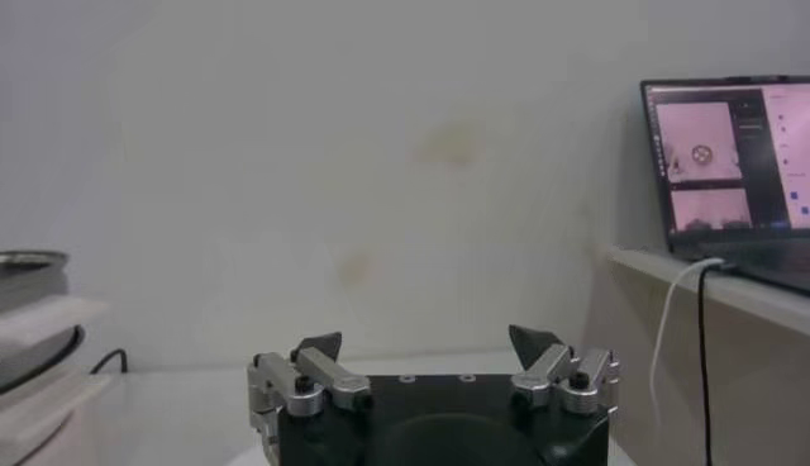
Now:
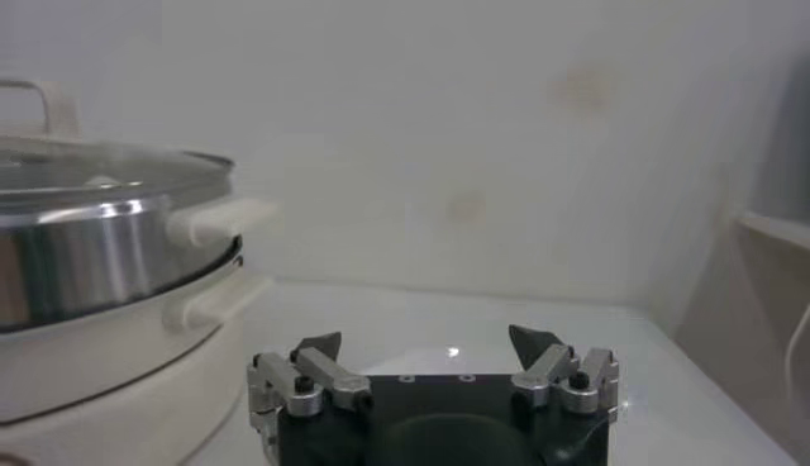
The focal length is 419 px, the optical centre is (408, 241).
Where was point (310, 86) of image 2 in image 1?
[186, 167]
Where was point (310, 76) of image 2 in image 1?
[185, 157]
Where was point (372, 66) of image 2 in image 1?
[247, 143]
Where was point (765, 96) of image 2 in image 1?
[606, 145]
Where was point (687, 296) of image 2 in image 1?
[578, 331]
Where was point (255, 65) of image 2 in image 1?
[126, 150]
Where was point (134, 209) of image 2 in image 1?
out of view
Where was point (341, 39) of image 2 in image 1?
[212, 121]
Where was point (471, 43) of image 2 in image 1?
[339, 116]
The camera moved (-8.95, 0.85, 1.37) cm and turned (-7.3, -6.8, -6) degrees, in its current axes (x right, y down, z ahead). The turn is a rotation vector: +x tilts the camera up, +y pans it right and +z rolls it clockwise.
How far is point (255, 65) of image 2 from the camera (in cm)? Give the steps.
Same point in image 1: (126, 150)
Lens distortion: small
Corrected for the turn = (126, 150) rotated by (7.3, 6.8, 6) degrees = (197, 75)
Shift in x = 197 - 255 = -58 px
Pixels from centre = 197 - 408 = -211 px
Depth = (focal length * move right - pixels from centre * move ahead) / shift = (419 * (-8.95) - (-211) * 1.37) / (-58) = (-3750.05 - (-289.07)) / (-58) = -3460.98 / (-58) = 59.7 cm
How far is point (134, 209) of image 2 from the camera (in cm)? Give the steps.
Same point in image 1: out of view, so can't triangulate
Depth by eye ≈ 25.5 cm
